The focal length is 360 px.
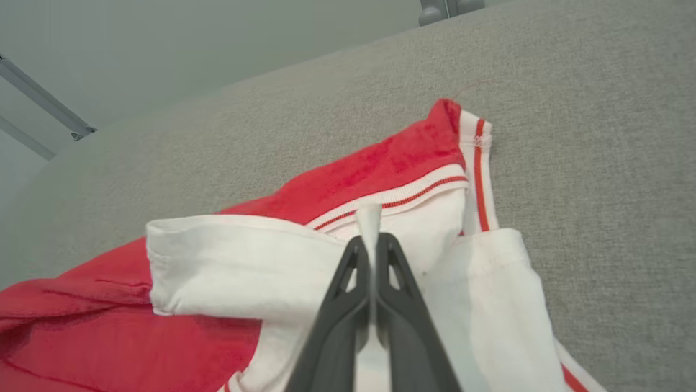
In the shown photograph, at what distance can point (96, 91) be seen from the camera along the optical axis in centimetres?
90.5

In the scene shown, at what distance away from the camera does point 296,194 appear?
0.681ft

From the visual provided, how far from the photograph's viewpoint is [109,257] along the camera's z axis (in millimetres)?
252

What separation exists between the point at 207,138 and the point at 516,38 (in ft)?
0.90

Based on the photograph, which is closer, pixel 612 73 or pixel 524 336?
pixel 524 336

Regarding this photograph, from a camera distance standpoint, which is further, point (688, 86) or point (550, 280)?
point (688, 86)

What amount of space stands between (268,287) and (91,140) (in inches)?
21.08

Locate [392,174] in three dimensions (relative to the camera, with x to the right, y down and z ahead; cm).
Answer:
(2.4, -1.1, 18.7)

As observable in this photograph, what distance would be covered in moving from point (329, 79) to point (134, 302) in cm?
22.9

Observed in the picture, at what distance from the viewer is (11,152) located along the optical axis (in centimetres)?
86.7

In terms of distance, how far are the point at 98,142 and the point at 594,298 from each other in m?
0.59

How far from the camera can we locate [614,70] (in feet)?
0.63

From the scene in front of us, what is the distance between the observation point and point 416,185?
0.563 ft

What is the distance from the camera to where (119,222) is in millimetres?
318

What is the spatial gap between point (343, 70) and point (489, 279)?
9.45 inches

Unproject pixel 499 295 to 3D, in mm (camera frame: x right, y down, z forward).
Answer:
(60, 40, 136)

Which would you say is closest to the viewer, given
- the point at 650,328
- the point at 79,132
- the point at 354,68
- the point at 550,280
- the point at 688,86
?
the point at 650,328

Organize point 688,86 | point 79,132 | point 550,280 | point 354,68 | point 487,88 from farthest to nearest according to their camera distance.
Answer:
point 79,132, point 354,68, point 487,88, point 688,86, point 550,280

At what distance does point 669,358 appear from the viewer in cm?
11.0

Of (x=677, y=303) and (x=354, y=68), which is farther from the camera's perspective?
(x=354, y=68)

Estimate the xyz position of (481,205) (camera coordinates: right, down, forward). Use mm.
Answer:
(64, 5, 168)

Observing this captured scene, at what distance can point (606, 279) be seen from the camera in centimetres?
13.1

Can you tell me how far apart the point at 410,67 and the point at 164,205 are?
228mm
